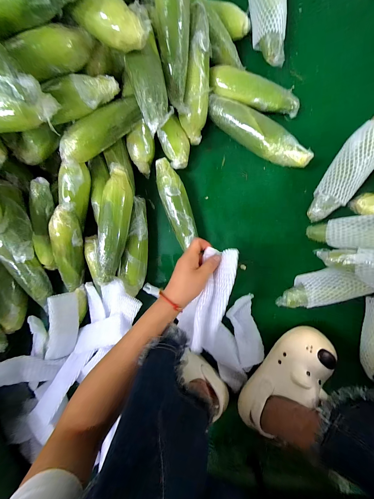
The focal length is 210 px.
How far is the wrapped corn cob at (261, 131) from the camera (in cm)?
47.1
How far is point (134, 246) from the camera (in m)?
0.48
